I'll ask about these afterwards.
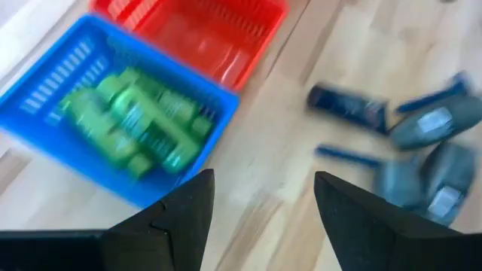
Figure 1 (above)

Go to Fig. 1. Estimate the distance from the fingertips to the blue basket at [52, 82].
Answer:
210 mm
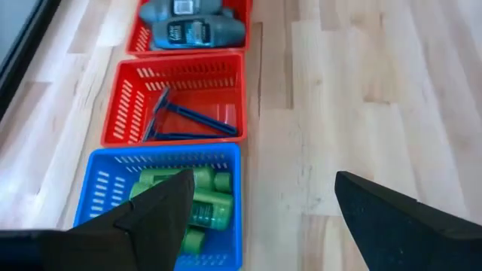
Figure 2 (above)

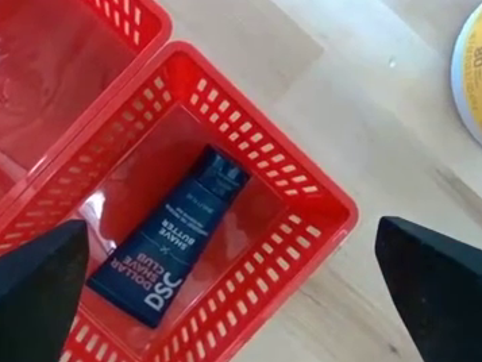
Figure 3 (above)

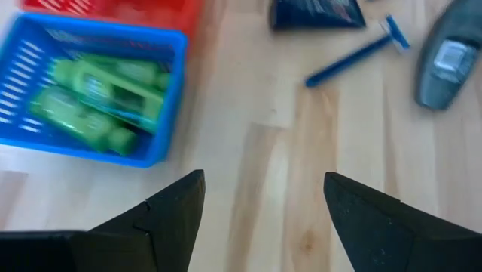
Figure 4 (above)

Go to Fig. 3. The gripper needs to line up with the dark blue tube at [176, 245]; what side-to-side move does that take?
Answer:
25 mm left
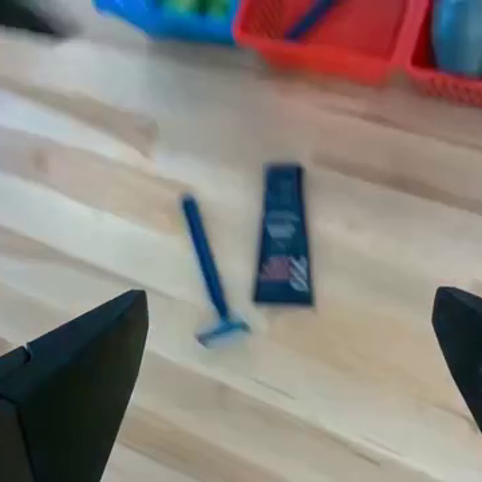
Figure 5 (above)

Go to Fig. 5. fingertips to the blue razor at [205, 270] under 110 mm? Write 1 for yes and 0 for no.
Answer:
0
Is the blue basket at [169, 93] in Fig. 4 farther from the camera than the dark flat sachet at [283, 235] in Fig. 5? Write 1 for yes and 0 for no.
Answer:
0
